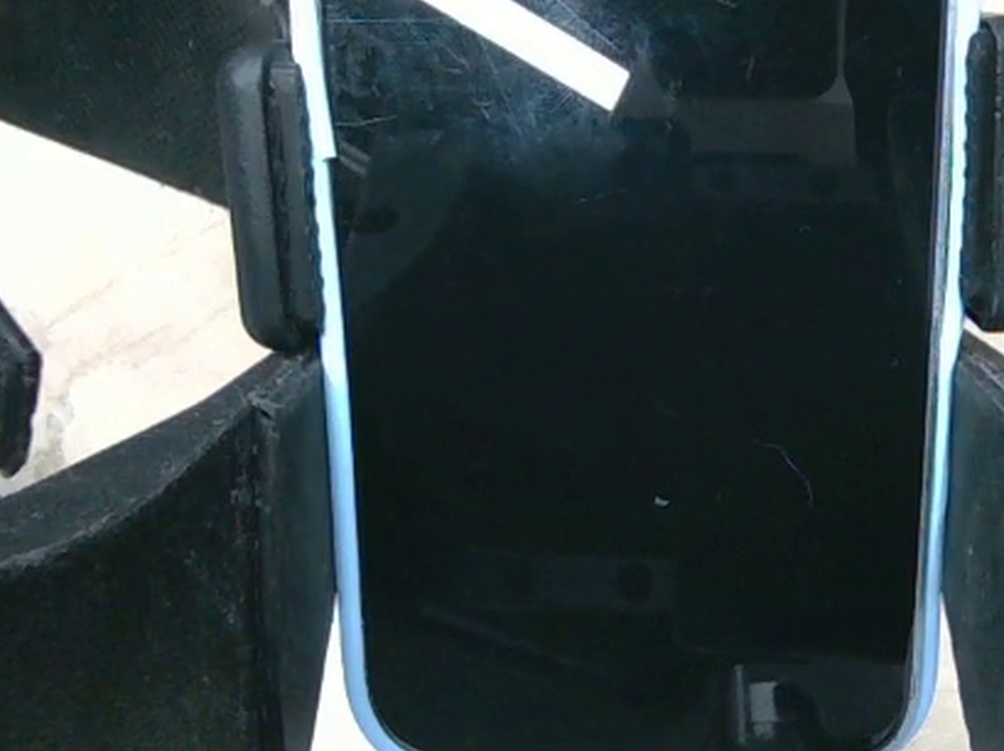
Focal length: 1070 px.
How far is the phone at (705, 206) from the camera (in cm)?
12.1
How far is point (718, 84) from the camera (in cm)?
11.7
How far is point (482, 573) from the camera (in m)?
0.129
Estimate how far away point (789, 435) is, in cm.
12.6
